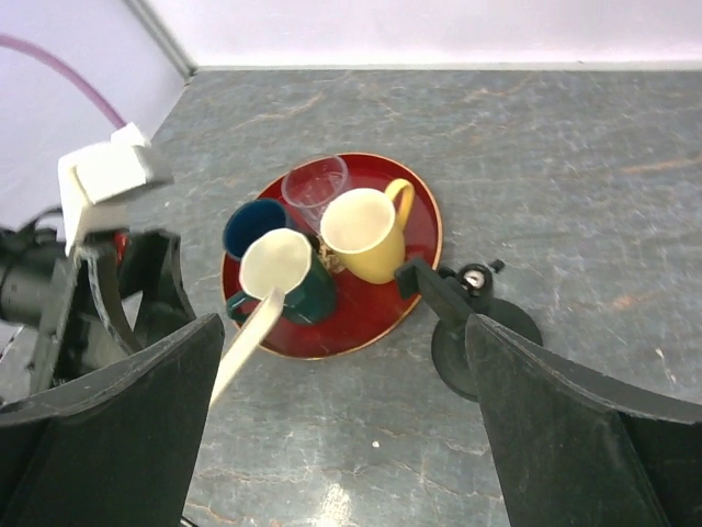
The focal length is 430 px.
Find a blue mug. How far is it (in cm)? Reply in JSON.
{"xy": [253, 225], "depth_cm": 55.0}
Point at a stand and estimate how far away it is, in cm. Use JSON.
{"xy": [452, 357], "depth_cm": 44.7}
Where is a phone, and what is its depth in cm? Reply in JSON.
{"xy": [247, 342], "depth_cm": 26.3}
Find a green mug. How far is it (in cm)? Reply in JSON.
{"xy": [287, 280], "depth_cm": 43.3}
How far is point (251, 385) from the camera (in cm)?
52.1
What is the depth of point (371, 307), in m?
0.515
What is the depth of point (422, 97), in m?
0.660
